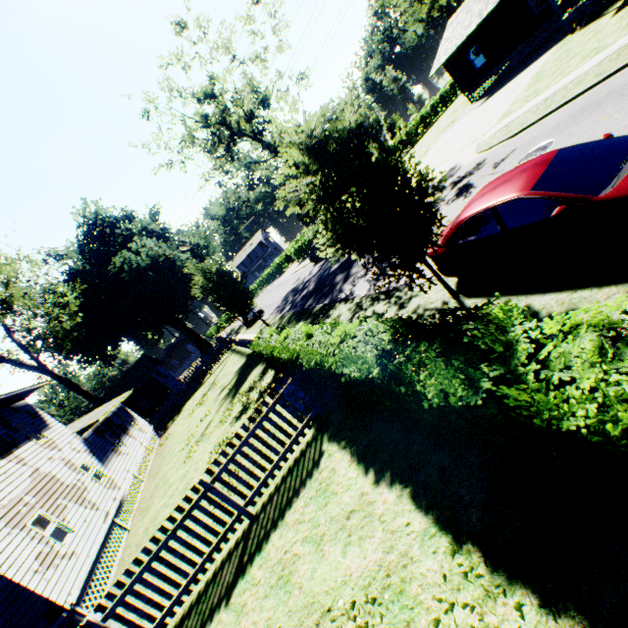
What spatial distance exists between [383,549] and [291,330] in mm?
6459

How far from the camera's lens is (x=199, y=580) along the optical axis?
7051mm

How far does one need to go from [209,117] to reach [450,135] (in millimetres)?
21331

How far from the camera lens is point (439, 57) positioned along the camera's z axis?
92.5 ft

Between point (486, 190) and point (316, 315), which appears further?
point (316, 315)

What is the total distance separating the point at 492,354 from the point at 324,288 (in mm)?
16893

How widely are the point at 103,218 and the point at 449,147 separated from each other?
47.8m

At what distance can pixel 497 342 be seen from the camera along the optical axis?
2967 millimetres

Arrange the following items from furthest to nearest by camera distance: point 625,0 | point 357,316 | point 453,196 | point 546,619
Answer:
1. point 625,0
2. point 453,196
3. point 357,316
4. point 546,619

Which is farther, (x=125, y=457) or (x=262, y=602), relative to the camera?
(x=125, y=457)

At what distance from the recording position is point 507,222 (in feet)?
18.7

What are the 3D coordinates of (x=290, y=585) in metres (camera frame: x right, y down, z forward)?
(-0.38, 4.47, 5.18)

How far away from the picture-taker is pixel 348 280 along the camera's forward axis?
16859mm

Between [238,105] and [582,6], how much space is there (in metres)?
24.1

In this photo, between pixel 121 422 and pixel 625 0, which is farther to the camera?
pixel 121 422

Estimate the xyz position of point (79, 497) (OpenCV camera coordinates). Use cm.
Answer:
(-1017, 800, 1365)

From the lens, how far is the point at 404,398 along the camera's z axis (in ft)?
15.5

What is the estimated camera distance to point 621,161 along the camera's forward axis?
4.67 metres

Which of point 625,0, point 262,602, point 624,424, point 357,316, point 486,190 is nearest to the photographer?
point 624,424

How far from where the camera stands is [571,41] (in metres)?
17.4

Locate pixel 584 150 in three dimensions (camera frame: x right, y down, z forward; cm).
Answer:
(448, -271, 520)

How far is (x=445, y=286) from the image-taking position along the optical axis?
7227mm

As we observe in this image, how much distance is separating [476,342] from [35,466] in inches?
710
